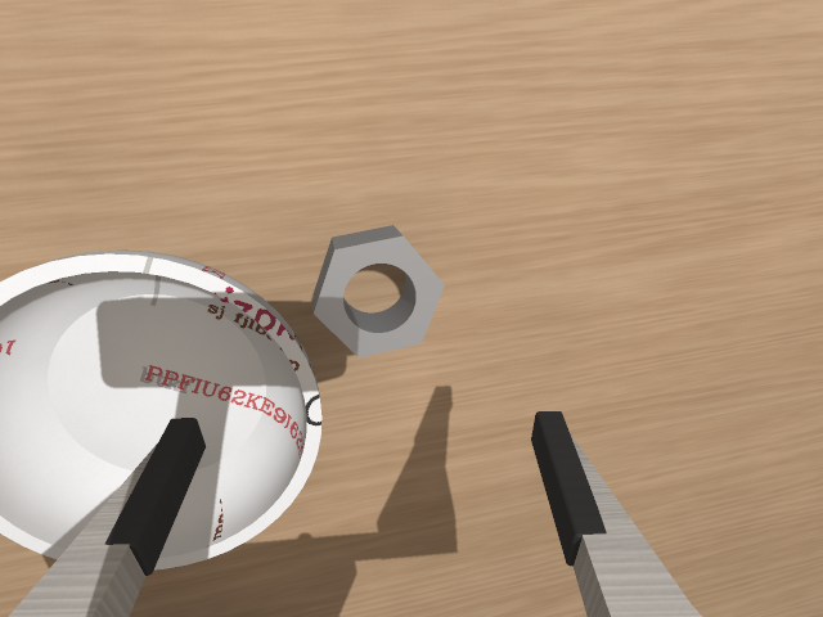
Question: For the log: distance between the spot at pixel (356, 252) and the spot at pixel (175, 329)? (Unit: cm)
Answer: 6.7 centimeters

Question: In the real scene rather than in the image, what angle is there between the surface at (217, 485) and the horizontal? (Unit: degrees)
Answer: 44°

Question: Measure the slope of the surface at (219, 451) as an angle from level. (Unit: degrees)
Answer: 1°

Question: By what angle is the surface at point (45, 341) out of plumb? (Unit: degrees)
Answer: 53°

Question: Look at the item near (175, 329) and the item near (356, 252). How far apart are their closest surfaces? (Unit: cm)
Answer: 0.9 centimeters

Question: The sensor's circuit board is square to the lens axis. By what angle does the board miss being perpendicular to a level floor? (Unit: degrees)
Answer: 68°

